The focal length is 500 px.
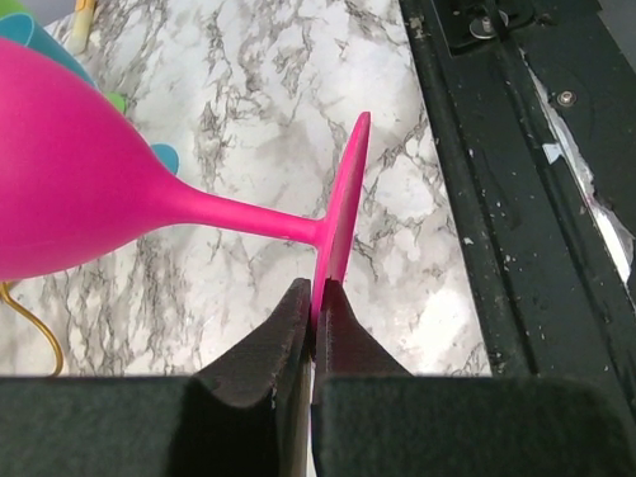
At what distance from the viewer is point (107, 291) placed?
17.68 inches

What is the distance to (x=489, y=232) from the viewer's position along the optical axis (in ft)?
1.071

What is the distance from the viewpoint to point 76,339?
0.439 meters

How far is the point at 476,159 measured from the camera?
0.354 m

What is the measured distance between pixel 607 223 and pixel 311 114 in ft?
0.834

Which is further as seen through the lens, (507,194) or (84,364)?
(84,364)

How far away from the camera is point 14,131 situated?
0.438 ft

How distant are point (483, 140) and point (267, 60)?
0.246 meters

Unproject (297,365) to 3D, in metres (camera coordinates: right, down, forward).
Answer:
(-0.003, 0.022, 0.087)

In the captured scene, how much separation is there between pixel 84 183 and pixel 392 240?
0.243 meters

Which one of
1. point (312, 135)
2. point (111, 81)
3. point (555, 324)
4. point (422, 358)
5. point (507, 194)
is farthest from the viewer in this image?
point (111, 81)

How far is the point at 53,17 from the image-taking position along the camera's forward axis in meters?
0.759

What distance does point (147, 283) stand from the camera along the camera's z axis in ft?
1.418

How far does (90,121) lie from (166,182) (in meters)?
0.027

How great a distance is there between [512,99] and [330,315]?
31.0cm

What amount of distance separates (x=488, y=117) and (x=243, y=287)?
0.226 m

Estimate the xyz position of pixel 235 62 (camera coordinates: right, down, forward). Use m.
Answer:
(-0.085, -0.183, 0.518)

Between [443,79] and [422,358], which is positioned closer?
[422,358]

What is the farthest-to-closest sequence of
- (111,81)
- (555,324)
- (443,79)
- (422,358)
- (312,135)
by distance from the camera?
(111,81) > (312,135) > (443,79) > (422,358) > (555,324)

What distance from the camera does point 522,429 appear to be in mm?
31

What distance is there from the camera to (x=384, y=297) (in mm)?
336

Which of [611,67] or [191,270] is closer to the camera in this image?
[611,67]

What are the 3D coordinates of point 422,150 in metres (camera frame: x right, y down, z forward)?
(0.079, -0.067, 0.375)
